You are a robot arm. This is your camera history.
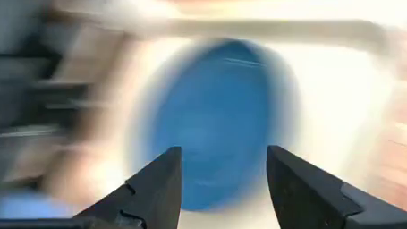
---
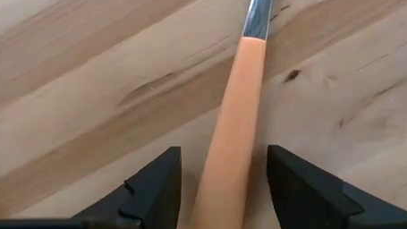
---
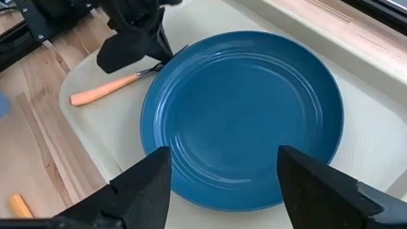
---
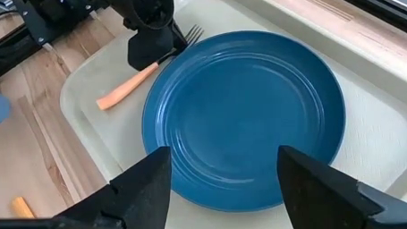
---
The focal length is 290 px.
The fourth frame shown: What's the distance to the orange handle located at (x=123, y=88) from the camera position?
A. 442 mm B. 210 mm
A
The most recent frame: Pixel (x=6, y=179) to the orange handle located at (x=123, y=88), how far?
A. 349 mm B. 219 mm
B
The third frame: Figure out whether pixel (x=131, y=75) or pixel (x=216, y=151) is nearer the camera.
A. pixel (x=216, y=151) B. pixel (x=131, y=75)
A
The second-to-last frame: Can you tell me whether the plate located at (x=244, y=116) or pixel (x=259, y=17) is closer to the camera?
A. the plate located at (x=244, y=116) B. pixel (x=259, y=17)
A
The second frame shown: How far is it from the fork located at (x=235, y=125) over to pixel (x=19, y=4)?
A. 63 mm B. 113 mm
B
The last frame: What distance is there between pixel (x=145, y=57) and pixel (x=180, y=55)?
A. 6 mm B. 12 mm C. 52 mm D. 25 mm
C
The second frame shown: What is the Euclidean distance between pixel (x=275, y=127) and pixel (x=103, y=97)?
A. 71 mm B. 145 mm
A
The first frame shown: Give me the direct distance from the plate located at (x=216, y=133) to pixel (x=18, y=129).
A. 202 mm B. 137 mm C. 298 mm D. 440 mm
D
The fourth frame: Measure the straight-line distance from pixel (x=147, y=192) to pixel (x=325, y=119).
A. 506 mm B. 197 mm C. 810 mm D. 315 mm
D
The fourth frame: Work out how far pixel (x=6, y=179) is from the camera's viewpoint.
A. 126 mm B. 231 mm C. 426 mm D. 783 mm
C
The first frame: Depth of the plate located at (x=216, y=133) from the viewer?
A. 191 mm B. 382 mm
B
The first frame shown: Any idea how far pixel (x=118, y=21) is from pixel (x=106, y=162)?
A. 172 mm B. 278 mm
B
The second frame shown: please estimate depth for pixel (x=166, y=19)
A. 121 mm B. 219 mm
A
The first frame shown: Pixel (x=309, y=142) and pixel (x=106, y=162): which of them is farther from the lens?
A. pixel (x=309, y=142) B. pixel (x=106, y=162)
B
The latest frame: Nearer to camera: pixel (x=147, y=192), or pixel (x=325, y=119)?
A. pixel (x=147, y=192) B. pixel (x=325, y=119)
A
